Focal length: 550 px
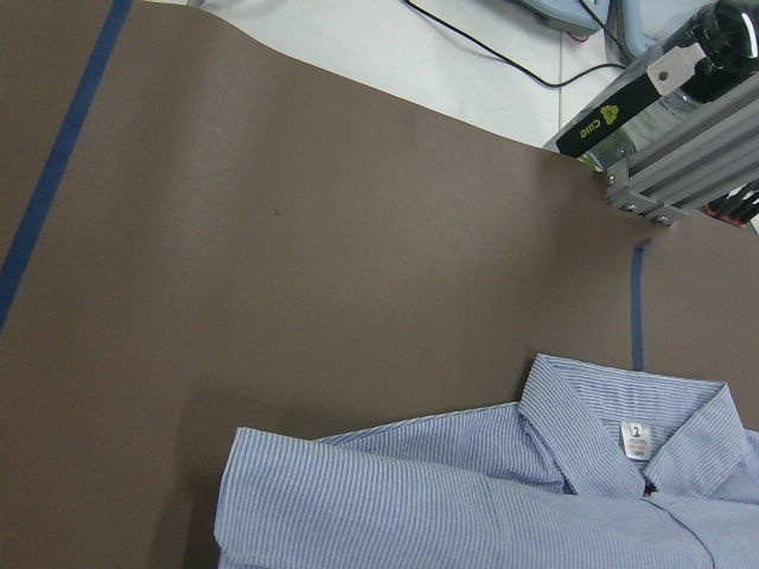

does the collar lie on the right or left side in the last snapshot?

right

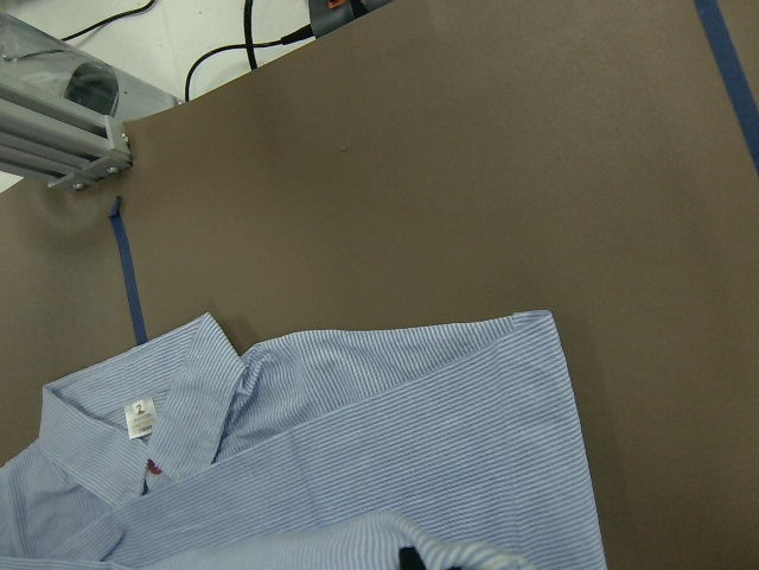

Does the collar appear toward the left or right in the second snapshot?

left

